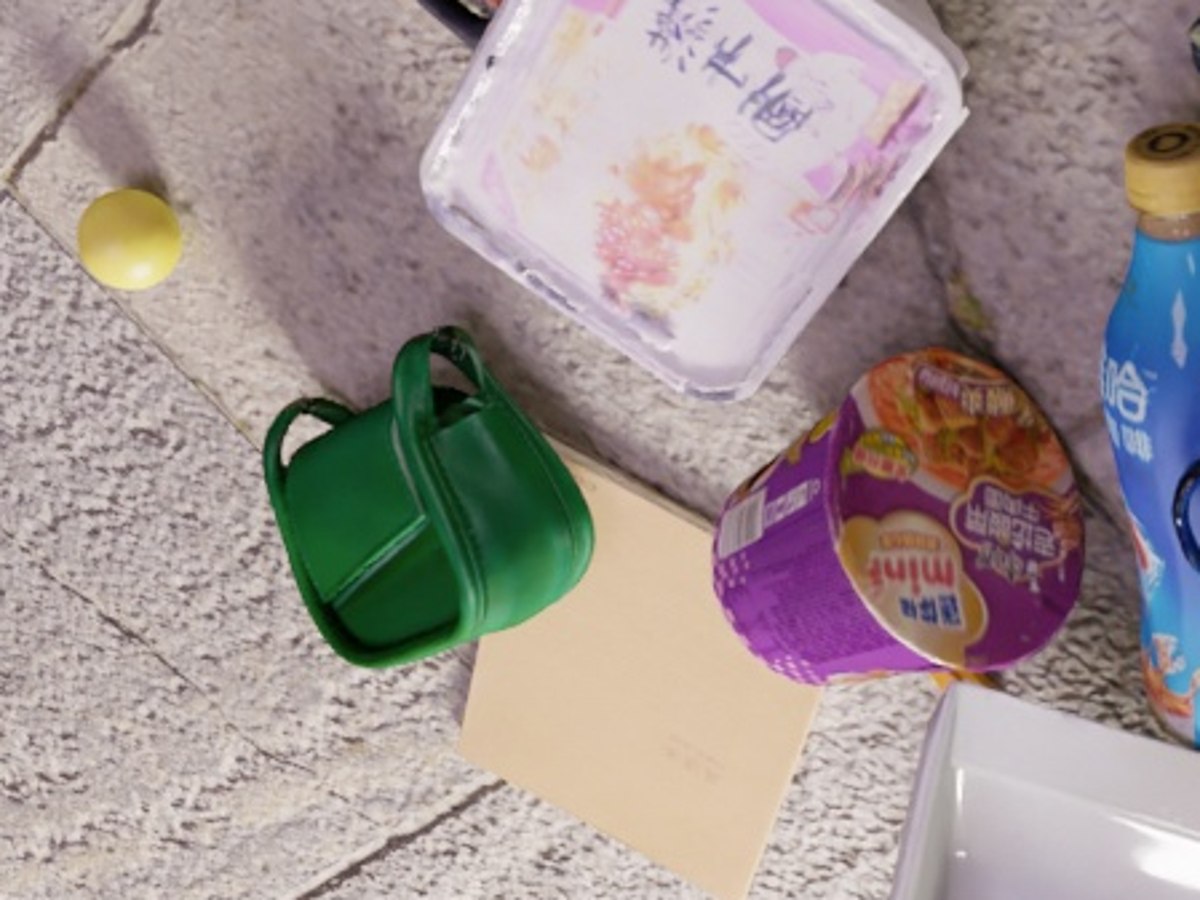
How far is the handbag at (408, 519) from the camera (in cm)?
97.1
